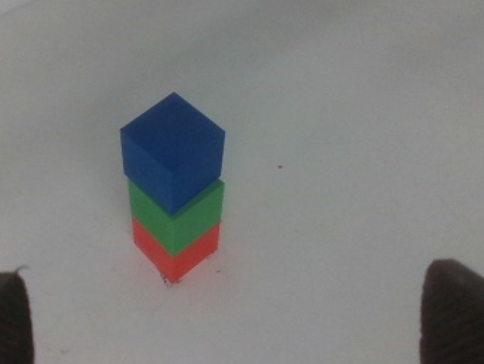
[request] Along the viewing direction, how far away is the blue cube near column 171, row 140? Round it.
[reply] 0.41 meters from the camera.
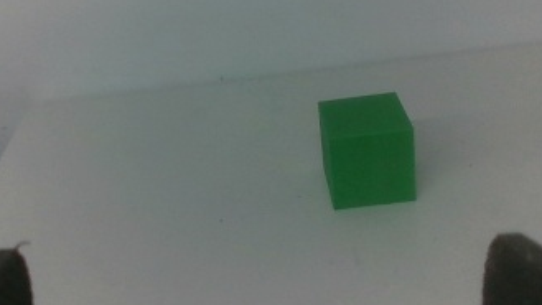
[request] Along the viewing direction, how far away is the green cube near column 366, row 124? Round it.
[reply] 0.45 meters from the camera.
